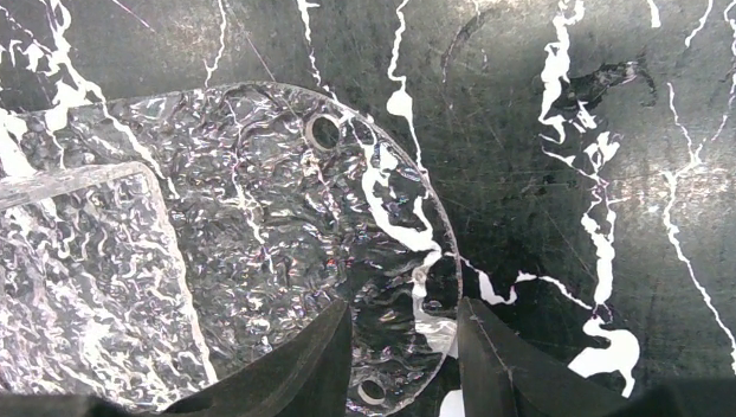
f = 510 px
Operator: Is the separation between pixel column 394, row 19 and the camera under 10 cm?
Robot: no
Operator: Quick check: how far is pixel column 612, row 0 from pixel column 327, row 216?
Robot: 94 mm
